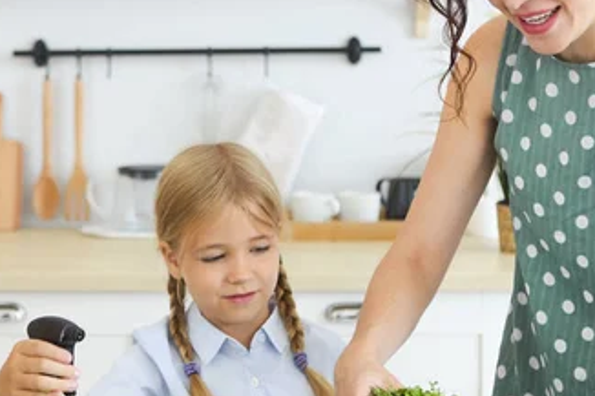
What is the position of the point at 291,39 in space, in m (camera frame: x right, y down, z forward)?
(-0.02, -0.43, 3.17)

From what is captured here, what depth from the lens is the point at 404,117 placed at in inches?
126

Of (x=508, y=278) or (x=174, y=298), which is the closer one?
(x=174, y=298)

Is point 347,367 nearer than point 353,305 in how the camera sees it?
Yes

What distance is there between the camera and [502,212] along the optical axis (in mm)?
2864

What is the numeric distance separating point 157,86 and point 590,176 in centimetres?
188

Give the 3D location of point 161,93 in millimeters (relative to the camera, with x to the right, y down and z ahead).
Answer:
(-367, -281, 3163)

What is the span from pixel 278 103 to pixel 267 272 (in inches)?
60.1

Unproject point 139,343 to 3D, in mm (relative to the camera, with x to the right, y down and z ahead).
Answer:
(-217, 201, 1614)

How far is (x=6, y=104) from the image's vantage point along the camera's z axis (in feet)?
10.3

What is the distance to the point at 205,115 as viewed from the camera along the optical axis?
10.4 ft

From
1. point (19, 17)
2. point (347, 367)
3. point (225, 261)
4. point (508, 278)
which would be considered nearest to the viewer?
point (347, 367)

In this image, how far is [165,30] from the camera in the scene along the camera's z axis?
3.14m

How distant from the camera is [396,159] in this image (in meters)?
3.22

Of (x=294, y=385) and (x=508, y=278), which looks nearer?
(x=294, y=385)

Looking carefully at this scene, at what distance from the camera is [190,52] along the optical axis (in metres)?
3.13

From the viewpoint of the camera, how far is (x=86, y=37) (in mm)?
3133

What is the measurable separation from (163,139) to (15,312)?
798mm

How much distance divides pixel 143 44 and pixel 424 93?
2.52ft

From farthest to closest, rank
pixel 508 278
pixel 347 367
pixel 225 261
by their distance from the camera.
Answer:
pixel 508 278 → pixel 225 261 → pixel 347 367

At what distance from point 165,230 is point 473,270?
3.77ft

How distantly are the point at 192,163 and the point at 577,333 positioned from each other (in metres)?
0.56

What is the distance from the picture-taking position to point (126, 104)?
10.4ft
